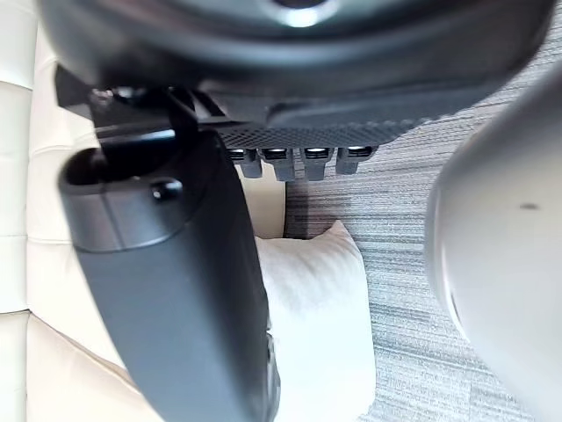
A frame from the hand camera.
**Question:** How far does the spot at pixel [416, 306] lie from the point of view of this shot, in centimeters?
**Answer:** Close to 54.9 cm.

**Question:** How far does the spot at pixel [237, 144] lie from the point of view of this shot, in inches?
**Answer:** The depth is 3.3 in.

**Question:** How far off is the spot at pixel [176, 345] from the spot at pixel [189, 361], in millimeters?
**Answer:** About 5 mm, straight-line.

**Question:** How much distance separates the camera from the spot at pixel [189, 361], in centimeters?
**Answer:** Roughly 5.5 cm.

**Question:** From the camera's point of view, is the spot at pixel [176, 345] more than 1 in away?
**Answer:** yes

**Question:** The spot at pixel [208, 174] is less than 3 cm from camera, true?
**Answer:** no

